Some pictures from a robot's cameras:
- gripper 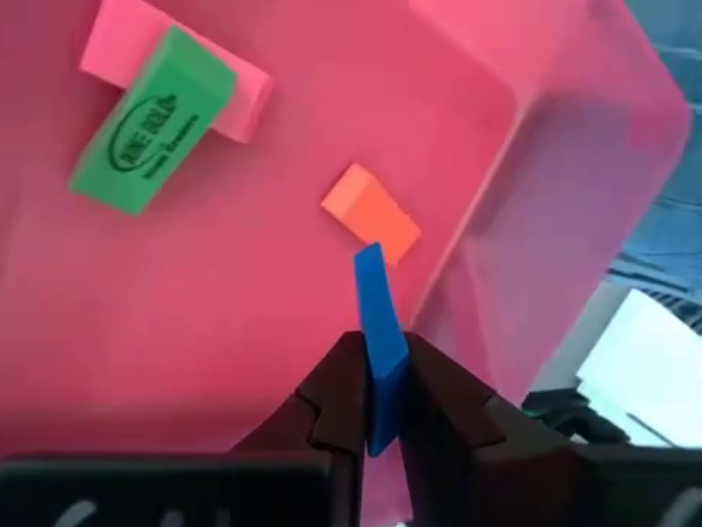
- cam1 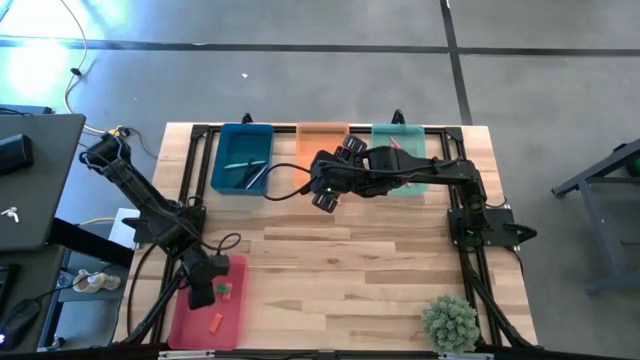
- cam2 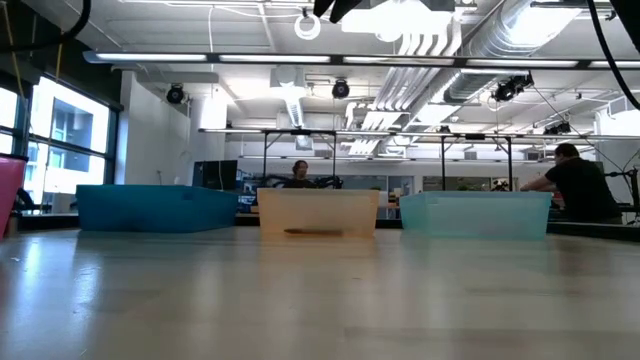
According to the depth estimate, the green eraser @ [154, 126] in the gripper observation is 12.5 centimetres from the camera.
